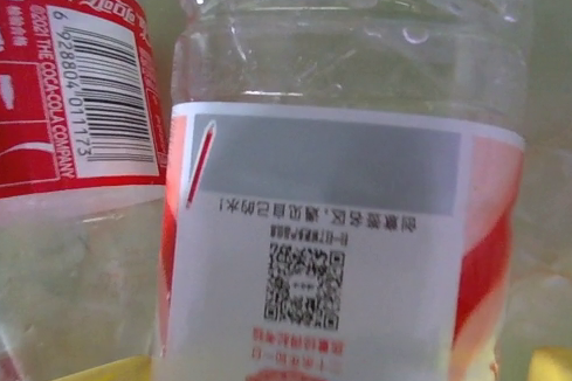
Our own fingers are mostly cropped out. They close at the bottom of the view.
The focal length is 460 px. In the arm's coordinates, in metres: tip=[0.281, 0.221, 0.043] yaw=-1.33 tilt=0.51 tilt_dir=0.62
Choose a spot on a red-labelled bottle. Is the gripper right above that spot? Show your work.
Red-labelled bottle: pixel (43, 90)
Spot straight below the gripper: (347, 374)
Offset right in the image ≈ -0.052 m
Offset up in the image ≈ 0.057 m
Image right, in the arm's axes = (cos(yaw), sin(yaw)) = (cos(-1.33), sin(-1.33)) = (0.238, -0.971)
Image up, in the arm's axes = (-sin(yaw), cos(yaw)) = (0.971, 0.238)
Move = offset right × image right + offset up × image up = -0.052 × (0.238, -0.971) + 0.057 × (0.971, 0.238) = (0.043, 0.064) m
Target = tip + move = (0.281, 0.221) + (0.043, 0.064) = (0.324, 0.285) m
Distance to move = √(0.043² + 0.064²) = 0.077 m
Lined up (within 0.02 m)? 0.077 ≥ 0.02, so no
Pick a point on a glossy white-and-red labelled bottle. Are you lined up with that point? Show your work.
Glossy white-and-red labelled bottle: pixel (336, 289)
Spot straight below the gripper: (347, 374)
Offset right in the image ≈ 0.005 m, after correcting for the viewing angle (in raw pixels, the point is left of the landing spot)
Offset up in the image ≈ 0.022 m
Image right, in the arm's axes = (cos(yaw), sin(yaw)) = (cos(-1.33), sin(-1.33)) = (0.238, -0.971)
Image up, in the arm's axes = (-sin(yaw), cos(yaw)) = (0.971, 0.238)
Move = offset right × image right + offset up × image up = 0.005 × (0.238, -0.971) + 0.022 × (0.971, 0.238) = (0.023, 0.000) m
Target = tip + move = (0.281, 0.221) + (0.023, 0.000) = (0.304, 0.221) m
Distance to move = √(0.023² + 0.000²) = 0.023 m
Lined up (within 0.02 m)? 0.023 ≥ 0.02, so no
